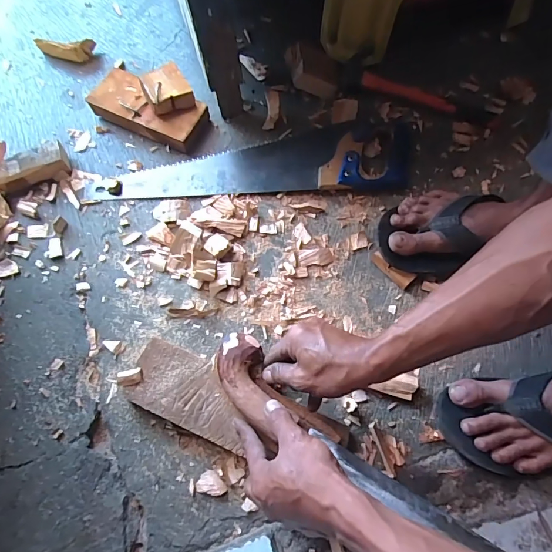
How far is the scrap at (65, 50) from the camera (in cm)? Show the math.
Opposite edges: (35, 44), (96, 44)
Real span ≈ 10.6 cm
Apparent span = 96 - 35 = 61 px
Focal length ≈ 390 px
Depth = focal length · real span / apparent span = 390 · 10.6 / 61 = 67.8 cm
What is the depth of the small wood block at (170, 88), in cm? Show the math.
Opposite edges: (167, 63), (188, 109)
Real span ≈ 7.7 cm
Apparent span = √((188 - 167)² + (109 - 63)²) = 51 px
Depth = focal length · real span / apparent span = 390 · 7.7 / 51 = 58.9 cm
